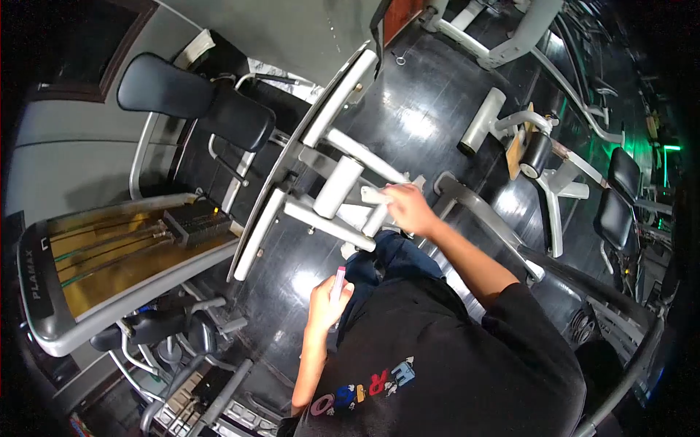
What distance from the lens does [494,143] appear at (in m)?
1.064

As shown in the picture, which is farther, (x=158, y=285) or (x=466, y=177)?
(x=466, y=177)

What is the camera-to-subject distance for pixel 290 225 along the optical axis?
1.424 m

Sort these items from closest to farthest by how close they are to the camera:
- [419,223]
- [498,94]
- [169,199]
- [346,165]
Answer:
[419,223] → [346,165] → [498,94] → [169,199]

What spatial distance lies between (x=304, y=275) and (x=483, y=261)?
1251 mm

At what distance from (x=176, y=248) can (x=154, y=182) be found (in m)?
0.822

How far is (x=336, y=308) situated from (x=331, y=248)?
96.7 centimetres

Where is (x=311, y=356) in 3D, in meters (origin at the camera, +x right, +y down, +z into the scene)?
(-0.076, 0.264, 0.408)

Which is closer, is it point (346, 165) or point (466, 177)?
point (346, 165)

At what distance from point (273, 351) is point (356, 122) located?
1865 mm

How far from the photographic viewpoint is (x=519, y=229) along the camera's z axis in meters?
1.242

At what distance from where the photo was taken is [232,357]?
1.683 metres

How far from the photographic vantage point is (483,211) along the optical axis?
107.5cm

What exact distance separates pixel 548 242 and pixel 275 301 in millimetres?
2075

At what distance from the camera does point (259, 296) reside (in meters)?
1.538

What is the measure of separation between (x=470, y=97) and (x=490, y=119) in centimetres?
17.9

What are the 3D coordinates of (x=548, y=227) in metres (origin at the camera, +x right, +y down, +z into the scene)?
(1.430, -0.011, 1.120)

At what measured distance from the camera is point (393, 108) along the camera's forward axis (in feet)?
3.804

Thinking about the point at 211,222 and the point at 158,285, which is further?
the point at 211,222

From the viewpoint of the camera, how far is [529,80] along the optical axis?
0.913m

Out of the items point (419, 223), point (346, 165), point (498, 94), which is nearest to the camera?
point (419, 223)

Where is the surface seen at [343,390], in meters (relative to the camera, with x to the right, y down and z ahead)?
(-0.005, 0.208, 0.235)

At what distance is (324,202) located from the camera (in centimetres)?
51.2
